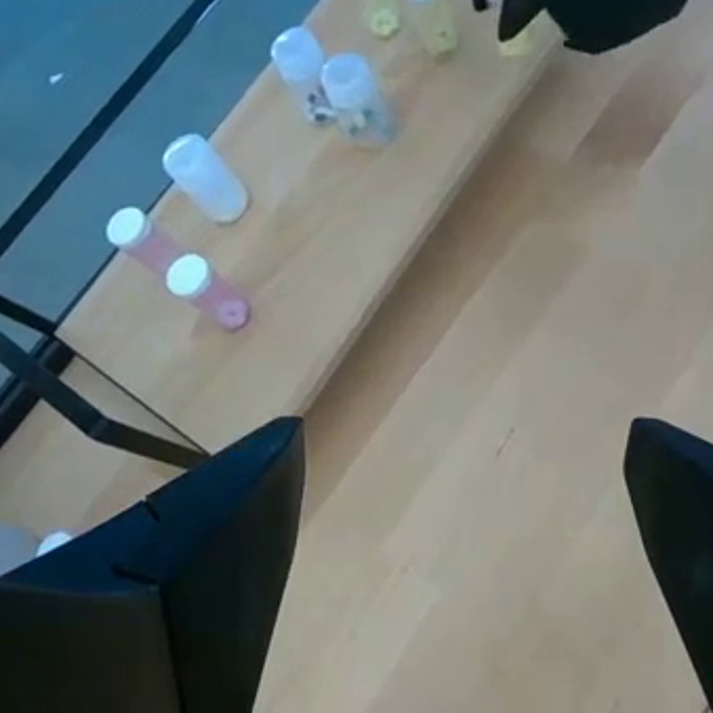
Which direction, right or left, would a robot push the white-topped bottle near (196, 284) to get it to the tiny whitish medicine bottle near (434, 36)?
right

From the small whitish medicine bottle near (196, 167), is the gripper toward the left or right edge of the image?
right

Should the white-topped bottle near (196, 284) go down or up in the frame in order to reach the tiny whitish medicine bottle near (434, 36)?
up

